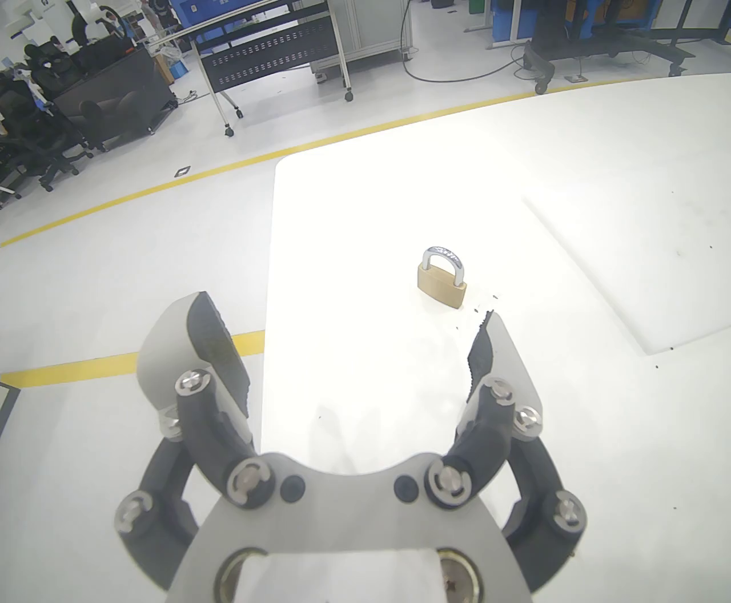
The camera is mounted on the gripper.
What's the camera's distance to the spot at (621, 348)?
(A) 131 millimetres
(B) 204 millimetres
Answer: (B)
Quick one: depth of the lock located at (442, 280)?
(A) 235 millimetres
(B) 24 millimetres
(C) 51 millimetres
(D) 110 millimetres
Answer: (A)
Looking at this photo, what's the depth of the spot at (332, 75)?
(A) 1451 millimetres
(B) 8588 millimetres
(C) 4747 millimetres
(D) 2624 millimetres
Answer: (D)
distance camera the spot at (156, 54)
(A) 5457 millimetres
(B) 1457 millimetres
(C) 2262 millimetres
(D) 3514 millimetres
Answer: (D)
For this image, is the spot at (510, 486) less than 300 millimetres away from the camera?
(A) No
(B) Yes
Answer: (B)
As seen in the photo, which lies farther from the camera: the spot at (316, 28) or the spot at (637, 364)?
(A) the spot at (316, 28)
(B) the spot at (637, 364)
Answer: (A)
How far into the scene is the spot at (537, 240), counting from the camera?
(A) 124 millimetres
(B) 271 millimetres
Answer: (B)
